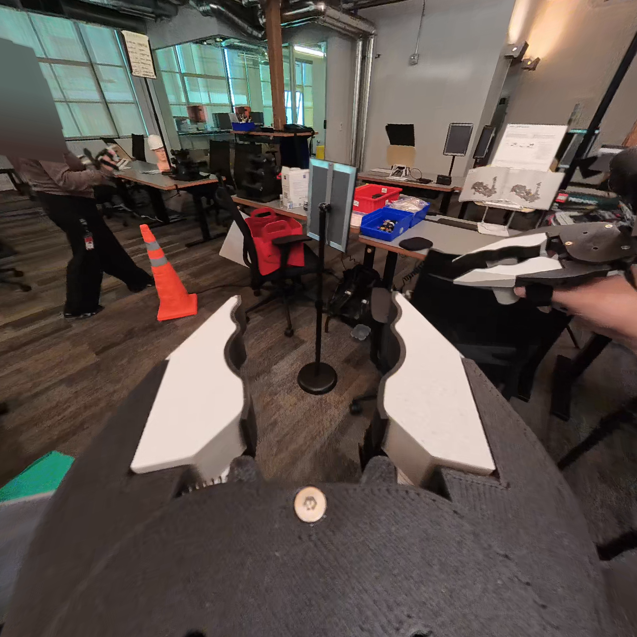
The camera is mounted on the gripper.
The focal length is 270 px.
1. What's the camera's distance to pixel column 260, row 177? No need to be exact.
2.01 metres.
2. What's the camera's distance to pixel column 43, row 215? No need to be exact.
4.24 metres.
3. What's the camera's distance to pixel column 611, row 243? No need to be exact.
0.27 metres.
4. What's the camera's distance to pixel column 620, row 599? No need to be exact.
0.42 metres.
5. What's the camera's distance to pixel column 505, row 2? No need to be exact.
3.85 metres.
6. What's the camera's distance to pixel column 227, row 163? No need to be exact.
3.76 metres.
